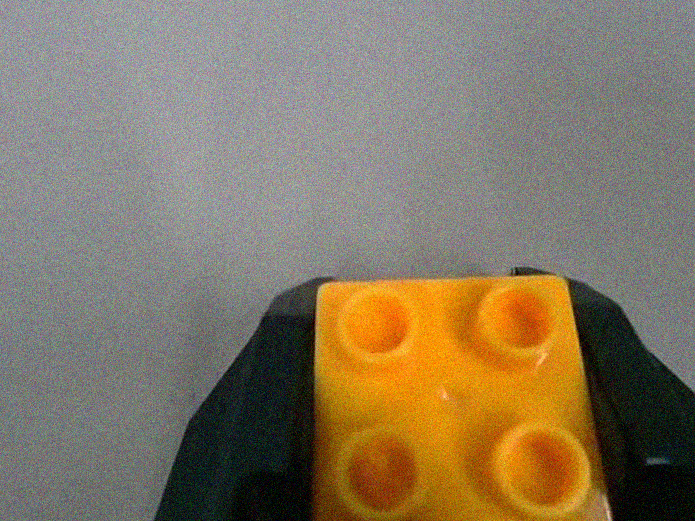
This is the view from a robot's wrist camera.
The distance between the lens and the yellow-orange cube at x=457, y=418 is sixty-five millimetres.
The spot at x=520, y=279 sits seventy millimetres from the camera.
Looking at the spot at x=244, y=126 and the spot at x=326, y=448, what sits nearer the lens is the spot at x=326, y=448.
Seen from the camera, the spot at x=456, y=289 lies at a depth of seventy-two millimetres.
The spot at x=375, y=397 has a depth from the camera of sixty-seven millimetres.
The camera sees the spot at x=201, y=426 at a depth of sixty-four millimetres.
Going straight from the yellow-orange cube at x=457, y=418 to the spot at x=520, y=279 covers twenty millimetres.
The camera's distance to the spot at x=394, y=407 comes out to sixty-seven millimetres.
